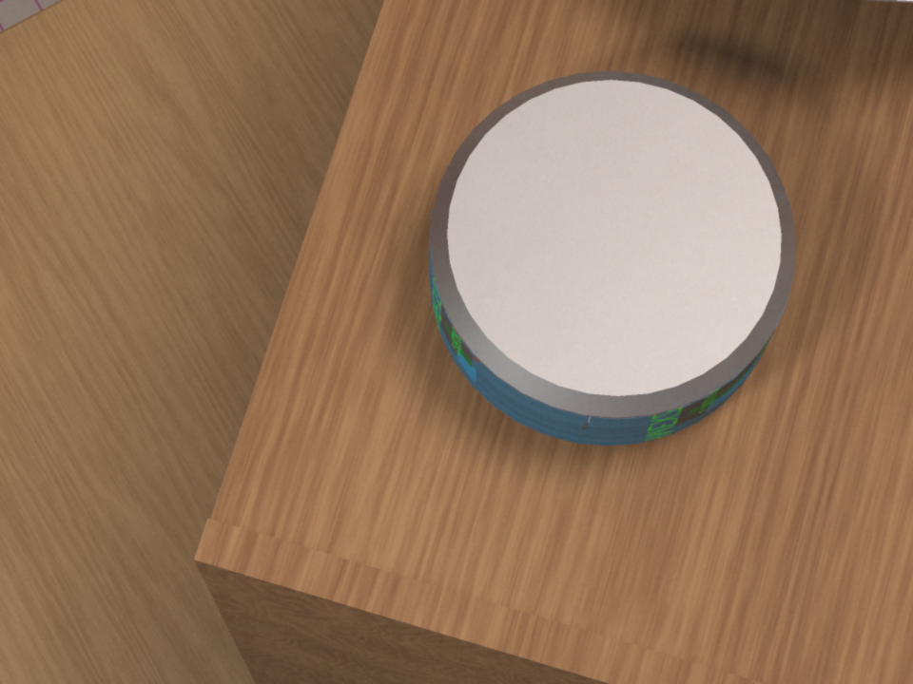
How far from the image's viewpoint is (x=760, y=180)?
1.753 ft

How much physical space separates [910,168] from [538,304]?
11.1 cm

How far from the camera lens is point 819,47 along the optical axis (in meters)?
0.582

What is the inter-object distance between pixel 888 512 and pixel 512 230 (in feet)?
0.372

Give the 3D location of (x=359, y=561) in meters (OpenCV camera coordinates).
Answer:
(-0.023, 0.052, 0.543)

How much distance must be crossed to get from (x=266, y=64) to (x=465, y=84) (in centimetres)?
40.0

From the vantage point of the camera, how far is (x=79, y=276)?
938 mm

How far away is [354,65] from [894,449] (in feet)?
1.515

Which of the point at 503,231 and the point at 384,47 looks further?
the point at 384,47

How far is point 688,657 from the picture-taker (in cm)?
53.8

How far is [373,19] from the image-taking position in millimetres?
972

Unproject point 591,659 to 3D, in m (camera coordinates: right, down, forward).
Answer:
(0.031, 0.074, 0.537)

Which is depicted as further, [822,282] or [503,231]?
[822,282]

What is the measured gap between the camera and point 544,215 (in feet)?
1.743

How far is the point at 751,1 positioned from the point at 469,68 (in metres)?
0.074

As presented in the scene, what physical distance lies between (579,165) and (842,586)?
11.7 centimetres

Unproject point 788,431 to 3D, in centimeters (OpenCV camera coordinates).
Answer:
(8.0, 2.2, 55.4)

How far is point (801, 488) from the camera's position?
55.0cm

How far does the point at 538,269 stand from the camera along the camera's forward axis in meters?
0.527

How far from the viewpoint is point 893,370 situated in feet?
1.831
